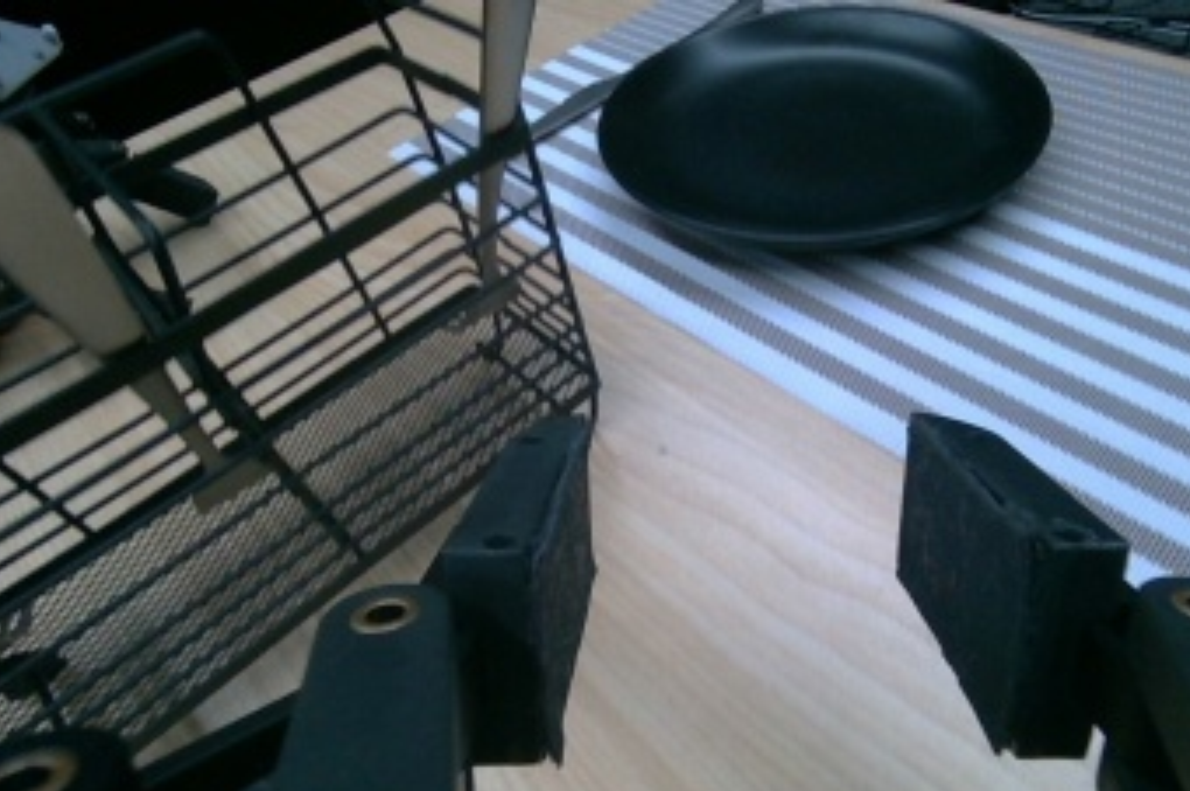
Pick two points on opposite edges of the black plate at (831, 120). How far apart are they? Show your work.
Actual size ≈ 20.8 cm
Opposite edges: (600, 129), (1048, 129)
Size in pixels = 1048 - 600 = 448 px
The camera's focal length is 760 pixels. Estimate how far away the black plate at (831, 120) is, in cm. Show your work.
Distance from the camera = focal length × actual size / size in pixels = 760 × 20.8 / 448 = 35.3 cm
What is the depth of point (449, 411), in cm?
30.0
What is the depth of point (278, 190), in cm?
42.6
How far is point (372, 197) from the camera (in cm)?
41.0
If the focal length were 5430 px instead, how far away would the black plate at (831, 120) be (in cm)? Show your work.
Distance from the camera = focal length × actual size / size in pixels = 5430 × 20.8 / 448 = 252.1 cm
